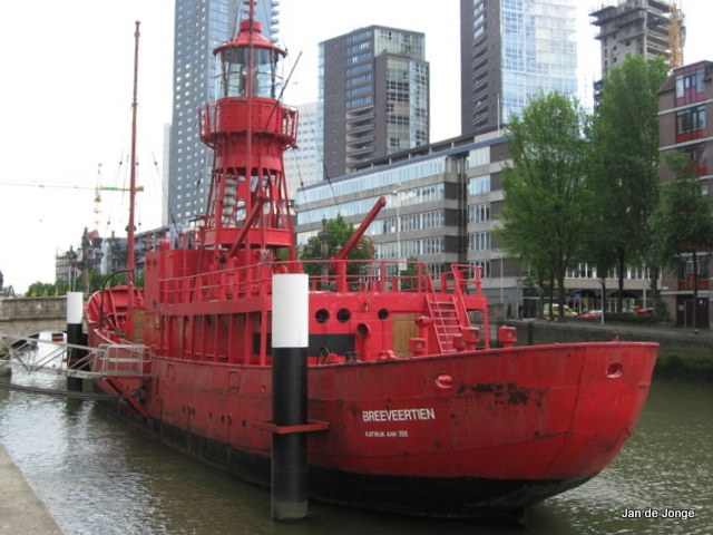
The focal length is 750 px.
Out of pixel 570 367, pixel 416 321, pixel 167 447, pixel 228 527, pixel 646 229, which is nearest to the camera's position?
pixel 570 367

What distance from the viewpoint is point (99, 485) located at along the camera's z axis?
18250mm

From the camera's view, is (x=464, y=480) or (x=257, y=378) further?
(x=257, y=378)

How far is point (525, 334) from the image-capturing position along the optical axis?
53562 mm

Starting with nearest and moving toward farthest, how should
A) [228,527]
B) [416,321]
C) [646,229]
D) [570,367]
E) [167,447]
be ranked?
[570,367] → [228,527] → [416,321] → [167,447] → [646,229]

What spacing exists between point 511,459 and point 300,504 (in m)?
4.03

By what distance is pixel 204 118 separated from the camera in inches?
960

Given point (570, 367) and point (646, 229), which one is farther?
point (646, 229)

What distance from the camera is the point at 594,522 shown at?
14.6 meters

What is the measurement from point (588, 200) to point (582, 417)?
40.9m

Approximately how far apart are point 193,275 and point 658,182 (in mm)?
39140

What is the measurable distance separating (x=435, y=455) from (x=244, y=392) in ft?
17.4

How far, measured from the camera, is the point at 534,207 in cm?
5066

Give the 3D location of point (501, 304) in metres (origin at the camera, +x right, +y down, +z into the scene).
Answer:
(11.47, 2.95, 59.44)

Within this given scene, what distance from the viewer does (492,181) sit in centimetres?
7838

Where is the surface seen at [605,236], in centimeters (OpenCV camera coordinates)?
(1733, -213, 5241)

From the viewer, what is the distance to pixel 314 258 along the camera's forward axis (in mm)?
58031

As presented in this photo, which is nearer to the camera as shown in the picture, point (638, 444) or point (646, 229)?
point (638, 444)

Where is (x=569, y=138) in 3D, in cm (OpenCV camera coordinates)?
(1482, -894, 5231)

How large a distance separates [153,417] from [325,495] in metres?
10.0

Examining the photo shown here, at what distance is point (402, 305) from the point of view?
1703cm

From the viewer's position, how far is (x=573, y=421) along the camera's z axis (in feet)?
39.7

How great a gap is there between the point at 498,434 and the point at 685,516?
572 cm
